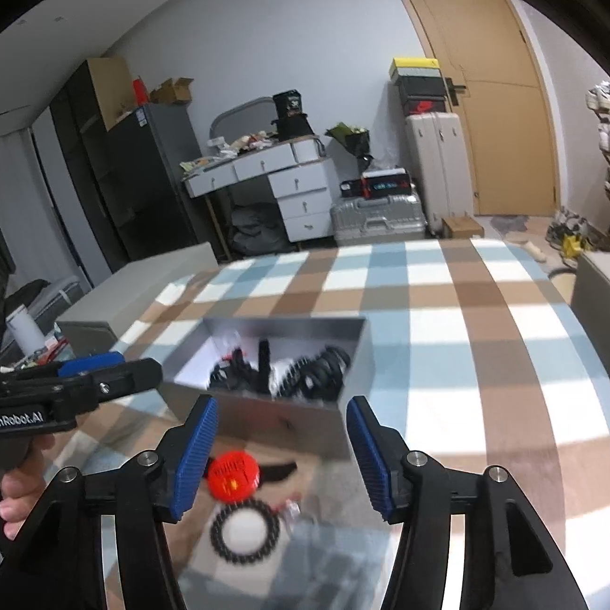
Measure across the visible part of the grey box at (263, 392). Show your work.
Real size ~ 11.3 cm
Opposite edges: (253, 441), (279, 318)
Size in the image = sqrt((279 - 253)**2 + (441 - 318)**2) = 126 px
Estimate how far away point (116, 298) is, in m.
0.586
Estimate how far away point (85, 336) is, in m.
0.586
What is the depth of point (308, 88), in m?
1.502
